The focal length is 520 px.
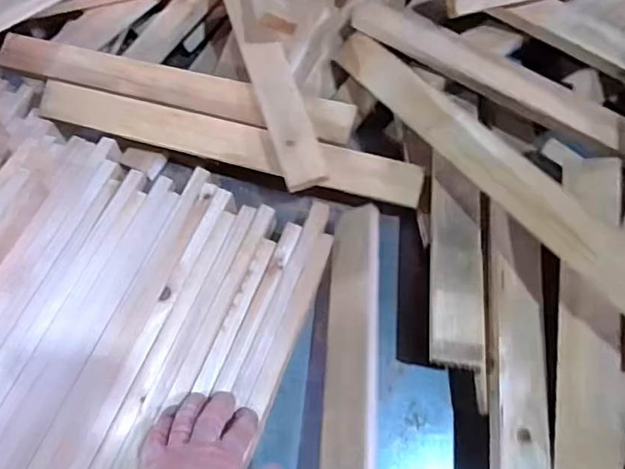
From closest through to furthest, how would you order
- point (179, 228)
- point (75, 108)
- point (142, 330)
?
point (142, 330), point (179, 228), point (75, 108)

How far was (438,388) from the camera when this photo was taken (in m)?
0.59

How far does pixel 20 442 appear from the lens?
492mm

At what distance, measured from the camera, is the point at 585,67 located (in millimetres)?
681

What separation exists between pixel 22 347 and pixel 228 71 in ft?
1.37

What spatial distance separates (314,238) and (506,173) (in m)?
0.21

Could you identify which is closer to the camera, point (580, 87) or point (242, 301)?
point (242, 301)

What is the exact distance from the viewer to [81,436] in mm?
497

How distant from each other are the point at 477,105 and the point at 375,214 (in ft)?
0.68

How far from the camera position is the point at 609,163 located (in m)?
0.56

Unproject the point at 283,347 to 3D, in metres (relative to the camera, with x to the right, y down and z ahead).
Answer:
(-0.032, 0.119, 0.550)

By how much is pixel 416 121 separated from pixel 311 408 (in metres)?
0.35

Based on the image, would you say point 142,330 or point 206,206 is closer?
point 142,330

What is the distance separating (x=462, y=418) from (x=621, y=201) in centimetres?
27.5

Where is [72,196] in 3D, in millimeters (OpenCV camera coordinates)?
(-296, -47, 621)

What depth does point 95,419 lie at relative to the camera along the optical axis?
504 millimetres

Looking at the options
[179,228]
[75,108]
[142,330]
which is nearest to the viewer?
[142,330]

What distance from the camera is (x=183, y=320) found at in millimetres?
555

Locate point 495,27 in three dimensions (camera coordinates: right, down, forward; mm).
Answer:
(233, -266, 696)

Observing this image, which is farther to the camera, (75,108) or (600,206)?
(75,108)

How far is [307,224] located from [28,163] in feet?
1.16

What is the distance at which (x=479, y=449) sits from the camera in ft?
1.71

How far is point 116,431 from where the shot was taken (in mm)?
502
